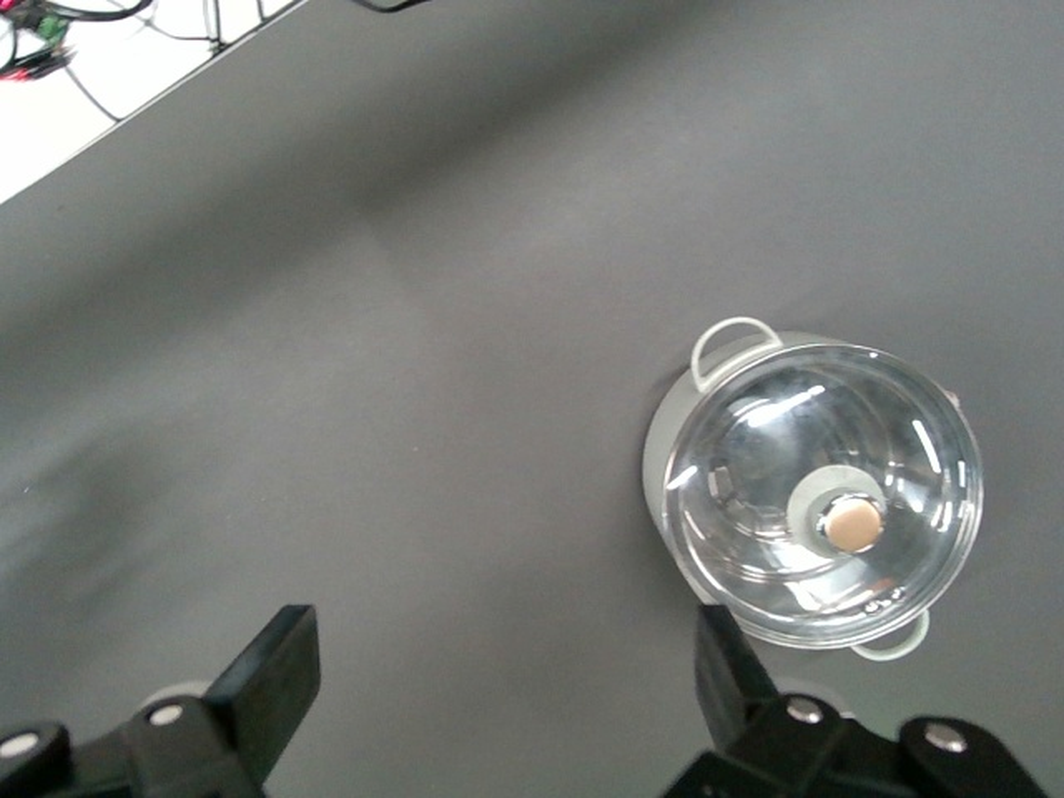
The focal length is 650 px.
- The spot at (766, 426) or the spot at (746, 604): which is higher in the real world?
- The spot at (746, 604) is higher.
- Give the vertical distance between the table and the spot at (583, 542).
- Its height is 0.0 cm.
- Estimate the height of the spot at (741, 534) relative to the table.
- It's 3.7 cm up.
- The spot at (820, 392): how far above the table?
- Its height is 5.2 cm.
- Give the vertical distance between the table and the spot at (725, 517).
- Its height is 3.7 cm.
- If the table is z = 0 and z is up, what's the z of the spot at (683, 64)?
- It's 0.0 cm up.
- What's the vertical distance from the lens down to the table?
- The camera is at 61.4 cm.
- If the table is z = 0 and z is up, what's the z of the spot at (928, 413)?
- It's 11.1 cm up.
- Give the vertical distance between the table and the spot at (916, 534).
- It's 10.5 cm up.
